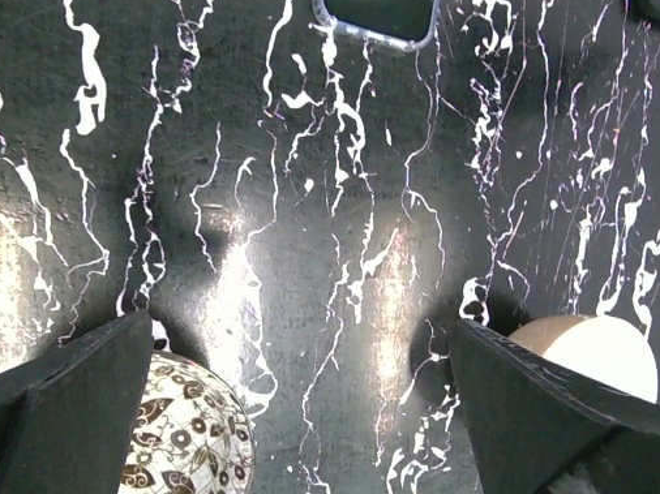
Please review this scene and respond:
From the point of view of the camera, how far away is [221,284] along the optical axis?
28.4 cm

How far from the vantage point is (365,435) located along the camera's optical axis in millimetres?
333

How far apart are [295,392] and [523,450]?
0.729 feet

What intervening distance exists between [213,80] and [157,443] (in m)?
0.20

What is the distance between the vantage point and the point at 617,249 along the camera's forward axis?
1.325ft

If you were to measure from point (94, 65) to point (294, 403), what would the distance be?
0.22 metres

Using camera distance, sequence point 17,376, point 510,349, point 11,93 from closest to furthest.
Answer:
point 17,376
point 510,349
point 11,93

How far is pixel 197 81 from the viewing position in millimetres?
267

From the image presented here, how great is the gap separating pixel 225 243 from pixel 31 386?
200 mm

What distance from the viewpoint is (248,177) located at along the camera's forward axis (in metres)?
0.28

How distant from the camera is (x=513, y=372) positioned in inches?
4.16

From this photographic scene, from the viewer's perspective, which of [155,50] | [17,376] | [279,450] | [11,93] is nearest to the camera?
[17,376]

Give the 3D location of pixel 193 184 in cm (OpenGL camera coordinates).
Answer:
(-7.3, 3.4, -27.2)

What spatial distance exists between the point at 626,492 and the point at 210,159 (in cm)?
24.3

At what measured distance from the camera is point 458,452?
0.36 m

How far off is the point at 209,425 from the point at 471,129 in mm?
243

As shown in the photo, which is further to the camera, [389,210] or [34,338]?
[389,210]

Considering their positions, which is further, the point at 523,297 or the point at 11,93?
the point at 523,297

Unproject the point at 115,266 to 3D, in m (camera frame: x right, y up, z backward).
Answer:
(-0.112, -0.010, -0.261)

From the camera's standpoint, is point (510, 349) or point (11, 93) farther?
point (11, 93)

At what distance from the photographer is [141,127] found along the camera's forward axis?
25.8cm

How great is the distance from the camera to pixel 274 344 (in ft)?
0.98

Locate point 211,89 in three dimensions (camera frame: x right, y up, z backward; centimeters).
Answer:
(-6.3, 8.4, -27.0)
